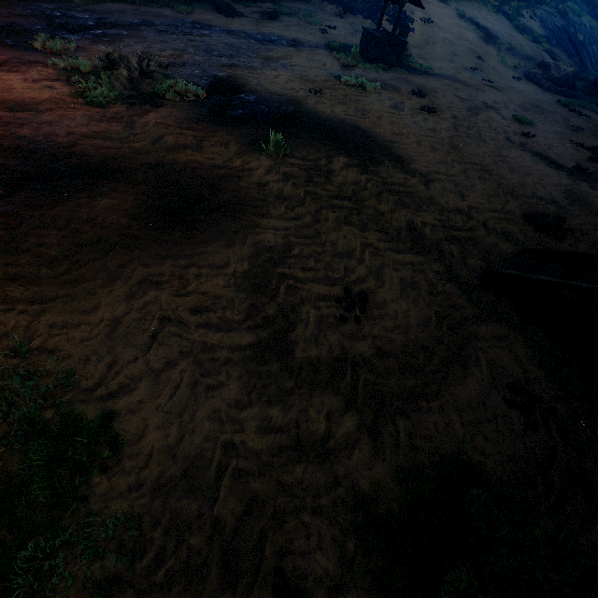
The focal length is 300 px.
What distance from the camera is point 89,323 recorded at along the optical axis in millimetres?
2852

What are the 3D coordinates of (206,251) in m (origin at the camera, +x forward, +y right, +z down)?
(3.66, -1.13, -0.58)

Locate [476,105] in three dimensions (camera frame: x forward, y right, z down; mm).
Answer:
(10336, 6121, -6702)

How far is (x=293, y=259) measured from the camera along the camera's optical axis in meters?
3.85

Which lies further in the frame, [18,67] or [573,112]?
[573,112]

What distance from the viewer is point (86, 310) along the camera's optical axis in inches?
116

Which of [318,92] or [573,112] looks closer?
[318,92]

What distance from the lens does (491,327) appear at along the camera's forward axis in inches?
146

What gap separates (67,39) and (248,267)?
8.91 meters

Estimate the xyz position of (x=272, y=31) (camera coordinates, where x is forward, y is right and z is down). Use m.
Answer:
(12.16, -1.08, -10.89)

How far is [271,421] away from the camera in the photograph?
2.53 metres

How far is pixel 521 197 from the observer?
6332mm

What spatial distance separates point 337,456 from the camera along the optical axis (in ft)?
8.12

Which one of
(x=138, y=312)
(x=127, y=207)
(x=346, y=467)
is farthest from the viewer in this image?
(x=127, y=207)

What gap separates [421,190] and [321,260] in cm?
312

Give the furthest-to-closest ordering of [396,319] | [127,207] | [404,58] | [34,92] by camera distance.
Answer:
[404,58], [34,92], [127,207], [396,319]

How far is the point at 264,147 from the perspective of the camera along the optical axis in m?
5.45

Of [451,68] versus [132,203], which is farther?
[451,68]

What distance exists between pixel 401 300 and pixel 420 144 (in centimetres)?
538

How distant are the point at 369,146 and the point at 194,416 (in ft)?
21.1

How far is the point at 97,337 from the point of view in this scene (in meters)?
2.78

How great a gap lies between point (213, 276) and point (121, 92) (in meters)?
5.13

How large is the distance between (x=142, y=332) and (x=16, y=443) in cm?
116
